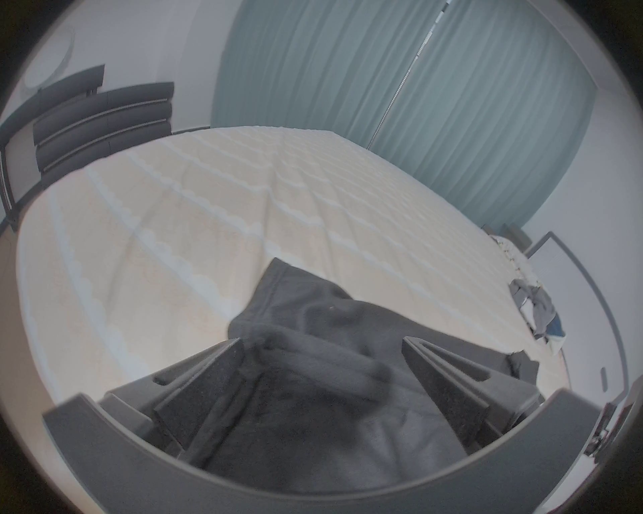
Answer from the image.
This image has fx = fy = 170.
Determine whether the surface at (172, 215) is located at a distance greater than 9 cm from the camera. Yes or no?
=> Yes
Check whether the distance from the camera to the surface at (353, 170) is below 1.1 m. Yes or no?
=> Yes
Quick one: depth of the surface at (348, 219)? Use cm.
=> 26.5 cm
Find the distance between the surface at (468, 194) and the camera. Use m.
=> 1.149 m
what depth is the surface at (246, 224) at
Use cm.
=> 18.0 cm
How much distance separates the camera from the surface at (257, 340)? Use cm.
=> 10.0 cm
